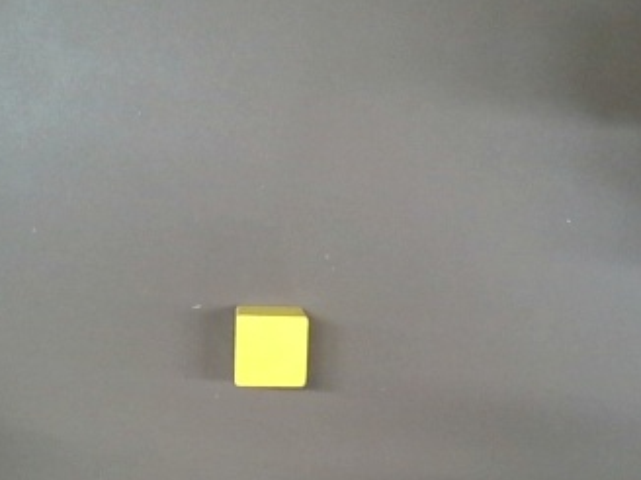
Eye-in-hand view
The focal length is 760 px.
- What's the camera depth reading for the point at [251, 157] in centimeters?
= 55.5
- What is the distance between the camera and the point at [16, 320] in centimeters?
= 55.0
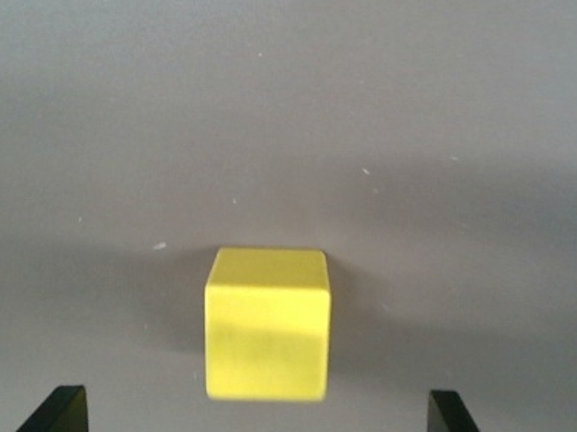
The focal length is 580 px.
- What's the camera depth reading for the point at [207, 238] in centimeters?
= 27.0
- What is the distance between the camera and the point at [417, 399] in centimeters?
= 28.5
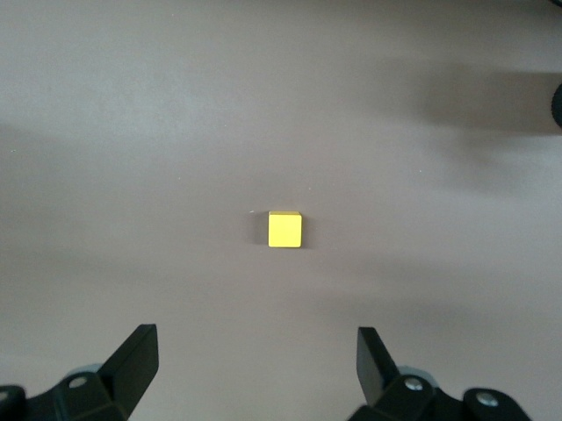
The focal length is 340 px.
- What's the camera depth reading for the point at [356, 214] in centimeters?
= 56.1
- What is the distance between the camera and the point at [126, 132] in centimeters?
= 55.2
